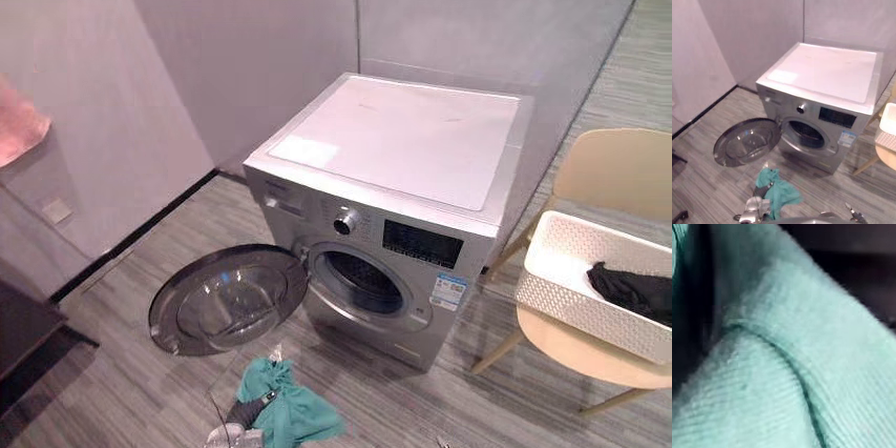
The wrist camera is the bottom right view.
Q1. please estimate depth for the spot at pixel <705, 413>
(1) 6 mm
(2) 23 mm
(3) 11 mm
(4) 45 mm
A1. 4

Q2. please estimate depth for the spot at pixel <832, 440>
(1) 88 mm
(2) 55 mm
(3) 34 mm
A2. 2

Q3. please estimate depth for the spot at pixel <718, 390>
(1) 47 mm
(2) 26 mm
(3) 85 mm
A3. 1

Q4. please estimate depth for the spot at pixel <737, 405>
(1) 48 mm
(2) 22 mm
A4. 1

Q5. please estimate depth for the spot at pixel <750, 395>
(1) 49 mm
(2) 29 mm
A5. 1

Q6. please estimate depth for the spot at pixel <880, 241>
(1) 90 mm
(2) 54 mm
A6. 2

